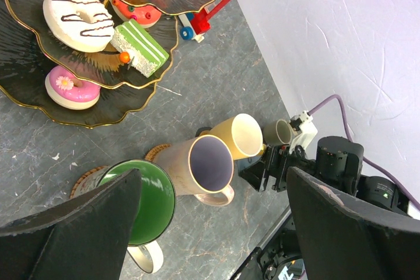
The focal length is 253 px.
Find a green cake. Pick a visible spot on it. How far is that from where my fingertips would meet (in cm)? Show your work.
Where the fingertips would meet: pixel (212, 172), depth ≈ 14.9 cm
Green cake: pixel (140, 47), depth ≈ 30.5 cm
Ahead = object depth - fingertip depth = 30.5 - 14.9 = 15.6 cm
Right of the fingertips ≈ -9.0 cm
Down from the fingertips ≈ -13.1 cm
Distance = sqrt(ahead^2 + right^2 + down^2) = sqrt(15.6^2 + (-9.0)^2 + (-13.1)^2) = 22.3 cm
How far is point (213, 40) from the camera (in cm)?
62.0
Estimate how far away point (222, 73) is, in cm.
61.5
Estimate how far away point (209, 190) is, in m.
0.356
